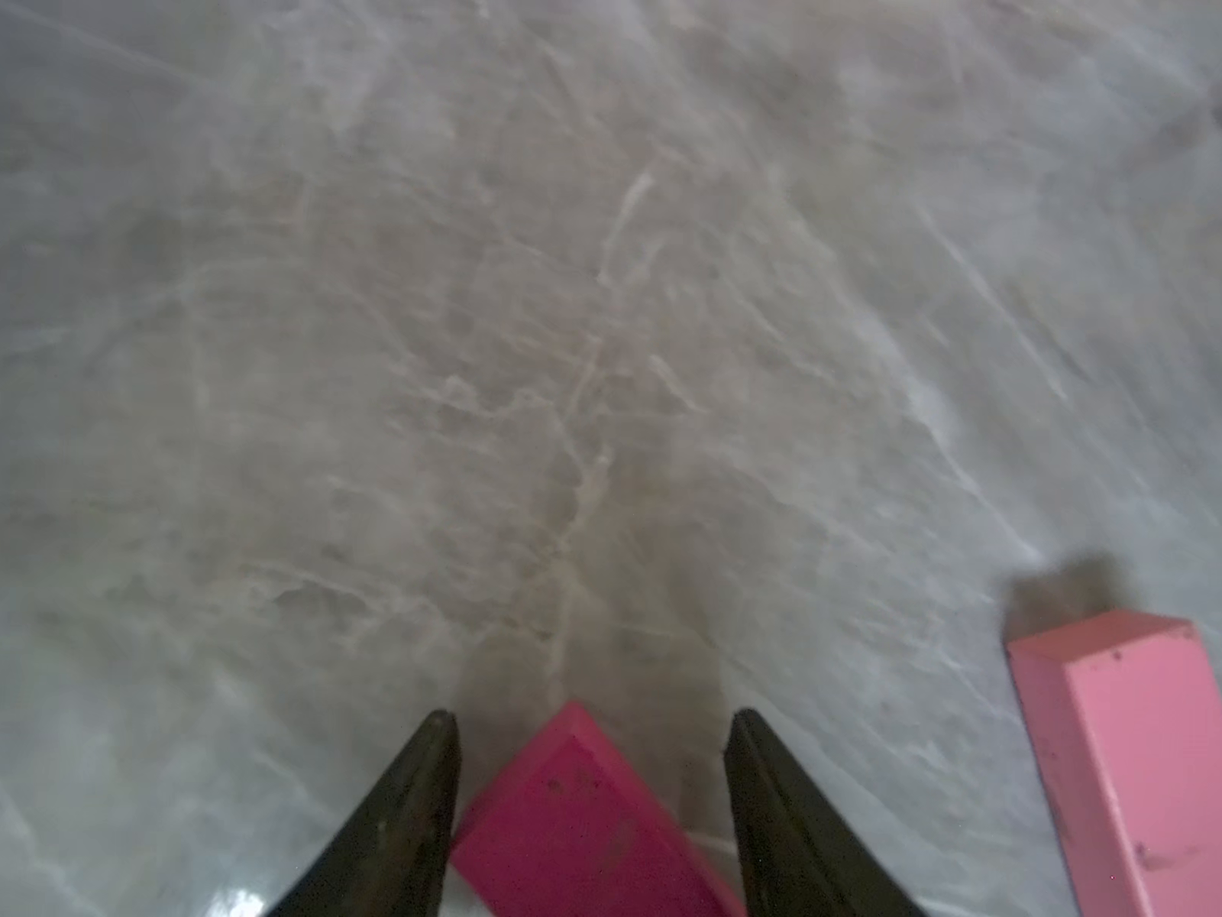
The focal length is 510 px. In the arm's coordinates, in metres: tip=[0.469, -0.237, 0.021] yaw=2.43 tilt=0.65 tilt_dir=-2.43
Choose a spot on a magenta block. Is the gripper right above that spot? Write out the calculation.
Magenta block: at (570, 825)
Going straight down, the gripper lands at: (593, 743)
Gap right in the picture ≈ -0.005 m
Gap up in the picture ≈ -0.008 m
Picture right, in the arm's axes = (cos(yaw), sin(yaw)) = (cos(2.43), sin(2.43)) = (-0.757, 0.653)
Picture up, in the arm's axes = (-sin(yaw), cos(yaw)) = (-0.653, -0.757)
Move = gap right × picture right + gap up × picture up = -0.005 × (-0.757, 0.653) + (-0.008) × (-0.653, -0.757) = (0.009, 0.003) m
Goal = tip + move = (0.469, -0.237) + (0.009, 0.003) = (0.478, -0.234) m
Length of the move = √(0.009² + 0.003²) = 0.009 m
Lined up (within 0.02 m)? 0.009 < 0.02, so yes
